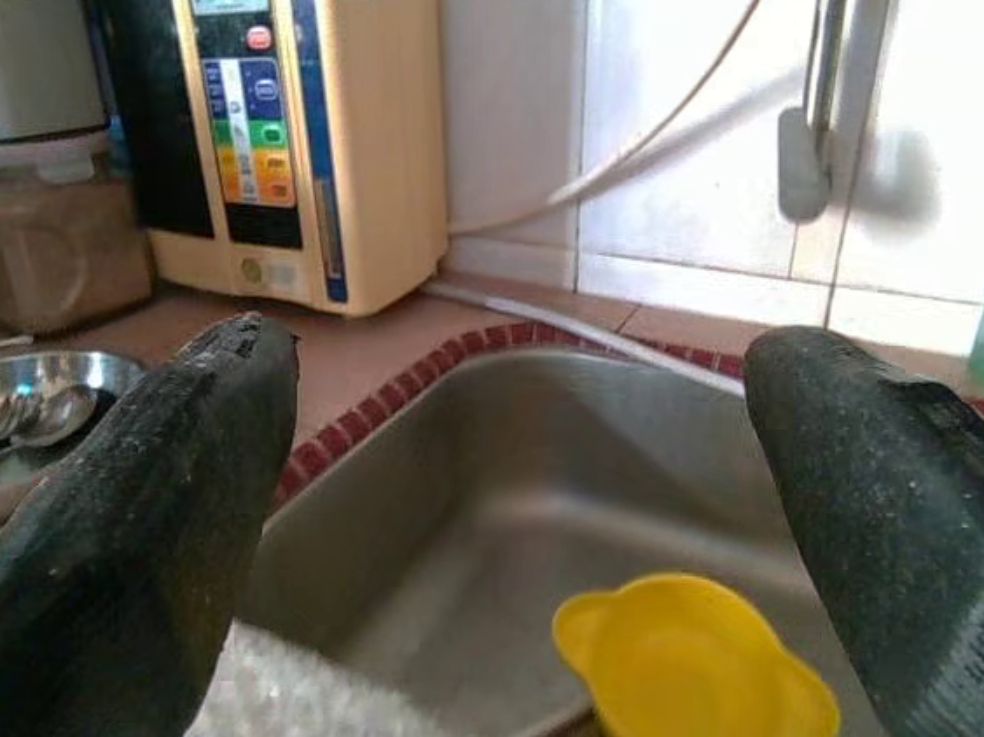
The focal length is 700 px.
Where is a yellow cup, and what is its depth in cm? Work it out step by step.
Location: (694, 675)
Edge pixels: (560, 654), (794, 654)
Apparent size = 794 - 560 = 234 px
Actual size ~ 13.2 cm
Distance = focal length * actual size / apparent size = 700 * 13.2 / 234 = 39.5 cm
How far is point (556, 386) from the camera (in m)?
0.520
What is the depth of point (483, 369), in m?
0.513
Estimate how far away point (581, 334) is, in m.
0.513
